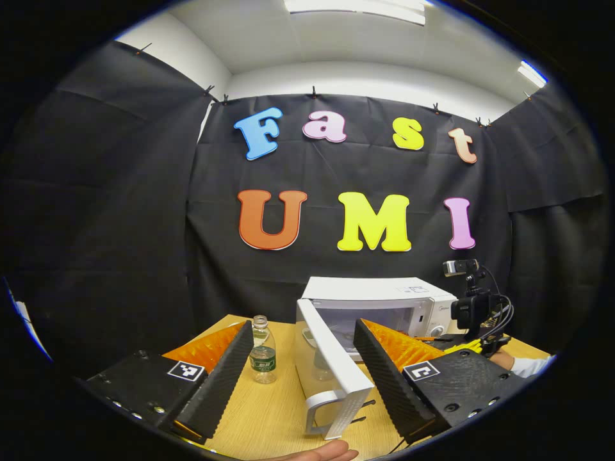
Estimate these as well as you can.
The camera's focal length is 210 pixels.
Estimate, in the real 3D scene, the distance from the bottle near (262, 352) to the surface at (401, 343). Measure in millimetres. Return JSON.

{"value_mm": 355}

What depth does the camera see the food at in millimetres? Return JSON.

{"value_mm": null}

